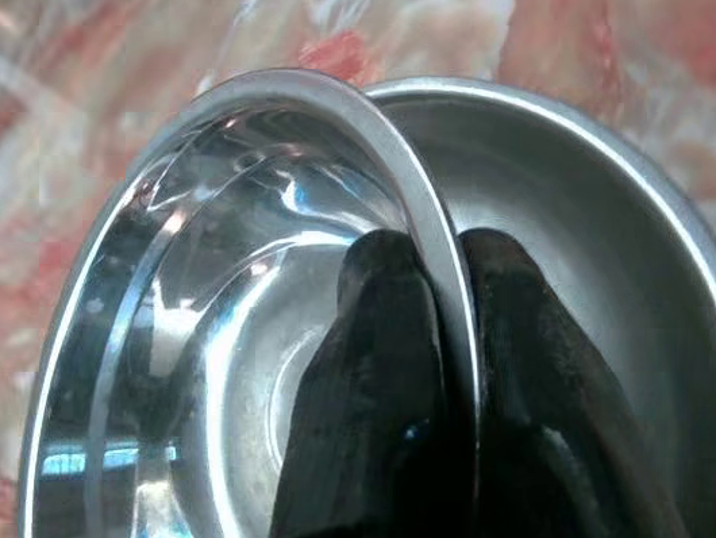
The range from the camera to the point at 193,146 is 5.6 in.
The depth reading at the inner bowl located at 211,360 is 6.7 in.
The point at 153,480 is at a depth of 6.5 in.
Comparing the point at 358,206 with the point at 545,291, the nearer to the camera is the point at 545,291.
